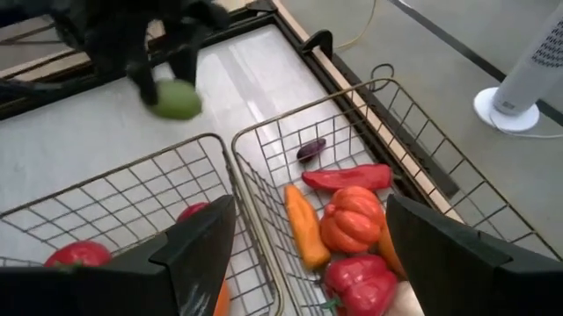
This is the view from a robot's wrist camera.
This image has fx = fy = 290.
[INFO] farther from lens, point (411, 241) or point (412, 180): point (412, 180)
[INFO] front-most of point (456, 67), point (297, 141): point (297, 141)
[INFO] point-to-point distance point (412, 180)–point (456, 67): 1.686 metres
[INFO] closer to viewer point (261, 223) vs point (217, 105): point (261, 223)
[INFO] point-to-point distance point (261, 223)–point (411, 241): 0.204 metres
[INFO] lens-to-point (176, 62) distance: 0.317 metres
